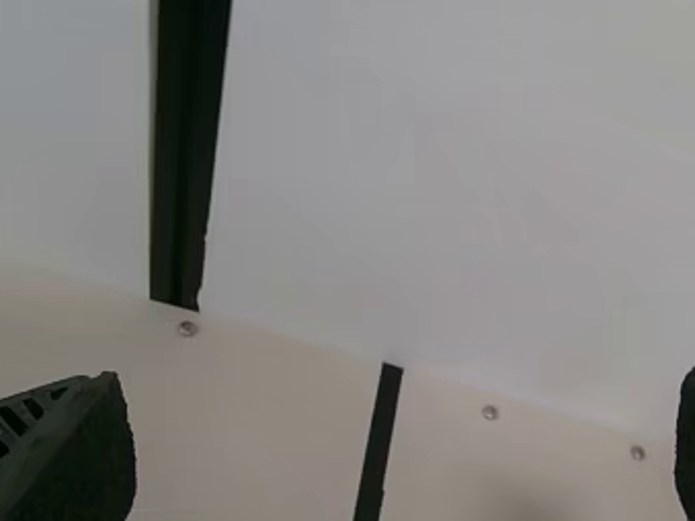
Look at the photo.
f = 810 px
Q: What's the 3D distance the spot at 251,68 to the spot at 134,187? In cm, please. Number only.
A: 14.4
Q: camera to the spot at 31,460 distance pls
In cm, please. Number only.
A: 9.5
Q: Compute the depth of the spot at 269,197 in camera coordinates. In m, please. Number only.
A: 0.563
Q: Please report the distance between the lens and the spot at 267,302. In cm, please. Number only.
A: 64.8
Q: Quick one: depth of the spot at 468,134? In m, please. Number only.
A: 0.489
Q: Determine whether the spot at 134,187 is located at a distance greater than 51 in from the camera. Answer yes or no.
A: no
